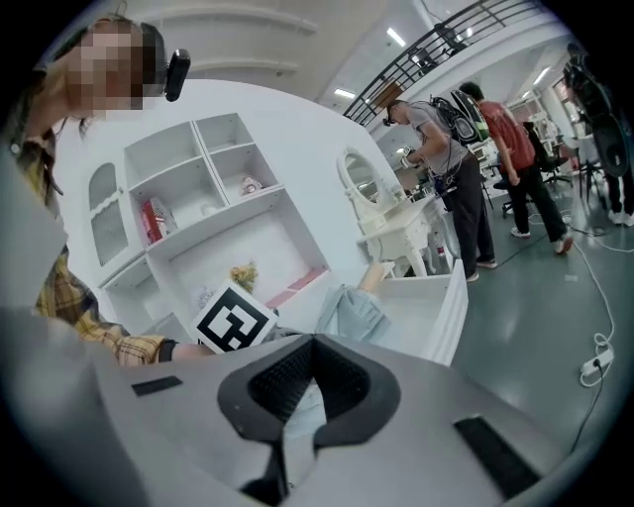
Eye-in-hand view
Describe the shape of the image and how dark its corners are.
It is a wide fisheye view with curved distortion and black corners.
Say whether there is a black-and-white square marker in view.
Yes, there is a black-and-white square marker in view.
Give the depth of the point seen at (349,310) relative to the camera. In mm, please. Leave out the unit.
182
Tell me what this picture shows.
A dark gripper points toward white shelving and a pale-blue cloth-like item in a large indoor workspace, with a person in a yellow plaid shirt on the left and other people standing in the background.
